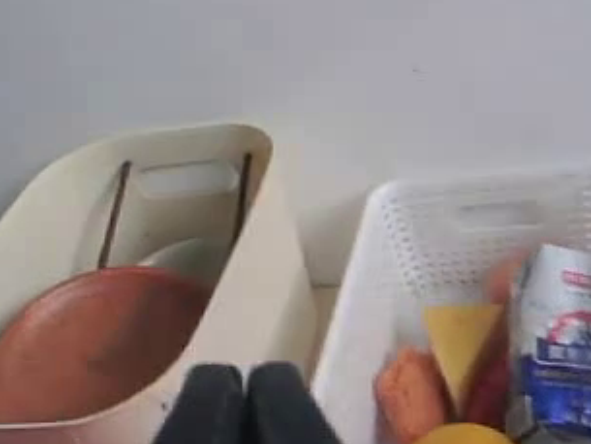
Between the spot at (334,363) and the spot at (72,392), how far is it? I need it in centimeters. I get 16 centimeters.
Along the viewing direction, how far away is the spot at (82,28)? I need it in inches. 23 inches from the camera.
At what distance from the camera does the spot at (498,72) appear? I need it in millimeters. Somewhere near 540 millimeters.
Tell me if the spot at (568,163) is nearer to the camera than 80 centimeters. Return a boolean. True
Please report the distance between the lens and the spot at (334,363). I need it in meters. I'd estimate 0.49 meters.
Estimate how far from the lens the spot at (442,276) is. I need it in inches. Roughly 25 inches from the viewpoint.
